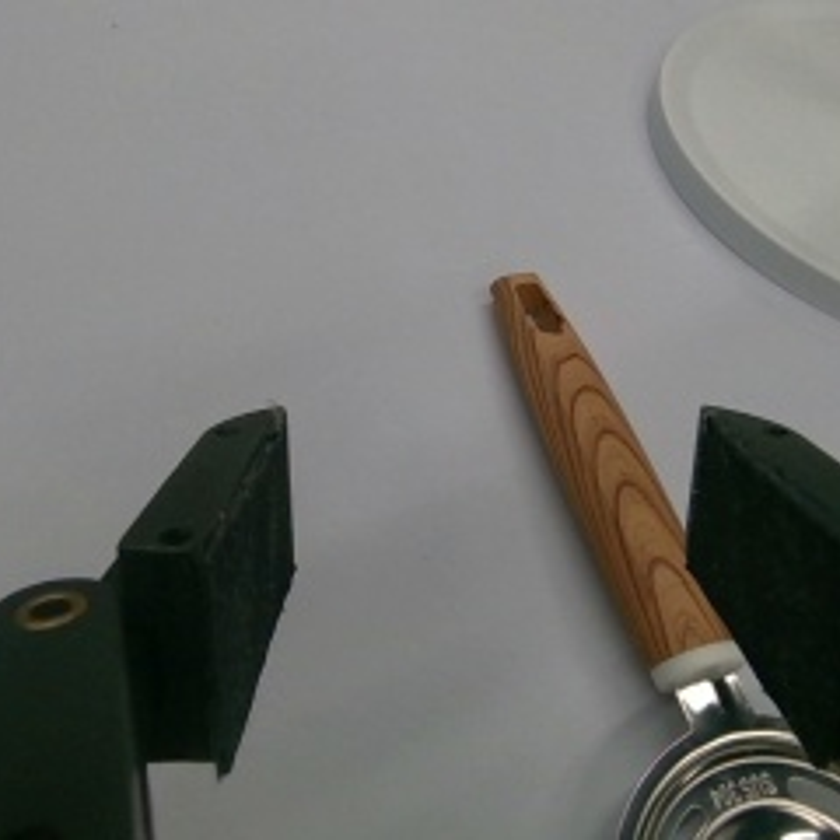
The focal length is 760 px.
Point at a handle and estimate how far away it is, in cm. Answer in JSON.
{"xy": [617, 498], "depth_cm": 17.3}
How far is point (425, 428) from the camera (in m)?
0.20
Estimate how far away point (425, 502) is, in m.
0.19
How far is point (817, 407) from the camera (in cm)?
21.9
